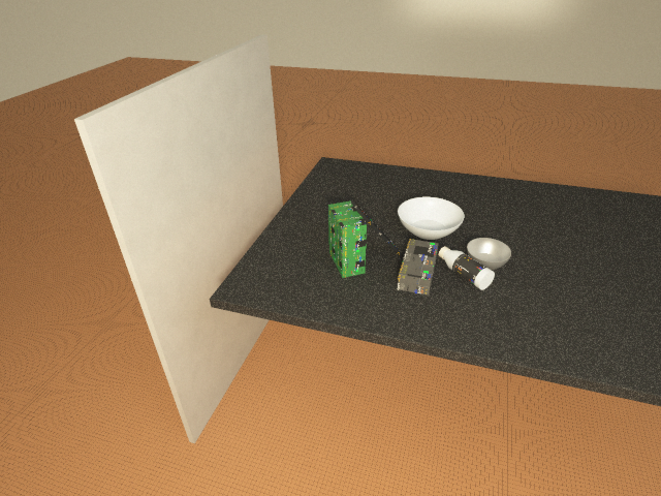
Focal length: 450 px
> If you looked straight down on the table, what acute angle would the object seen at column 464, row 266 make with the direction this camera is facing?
around 33 degrees
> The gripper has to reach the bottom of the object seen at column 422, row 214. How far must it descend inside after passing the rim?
around 2.1 in
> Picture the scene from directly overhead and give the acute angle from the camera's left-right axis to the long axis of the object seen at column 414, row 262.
around 72 degrees
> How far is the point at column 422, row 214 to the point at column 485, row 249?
around 8.7 in
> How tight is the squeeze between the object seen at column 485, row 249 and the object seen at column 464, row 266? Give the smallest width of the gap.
around 0.3 in
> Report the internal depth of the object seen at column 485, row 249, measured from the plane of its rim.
around 1.4 in
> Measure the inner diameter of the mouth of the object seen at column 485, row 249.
around 4.1 in
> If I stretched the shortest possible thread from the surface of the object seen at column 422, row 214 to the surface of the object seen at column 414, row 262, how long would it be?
around 1.5 in
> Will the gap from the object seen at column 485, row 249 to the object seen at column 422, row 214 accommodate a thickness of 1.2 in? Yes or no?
yes
